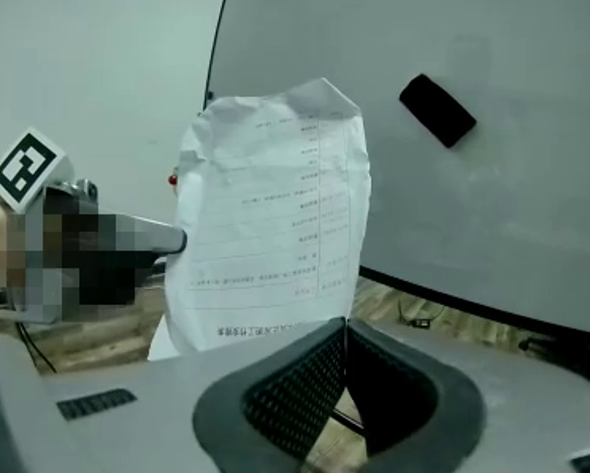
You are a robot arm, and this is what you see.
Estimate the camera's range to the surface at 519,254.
~245 mm
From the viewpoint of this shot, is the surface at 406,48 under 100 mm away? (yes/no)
no
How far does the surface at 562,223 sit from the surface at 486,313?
~174 mm
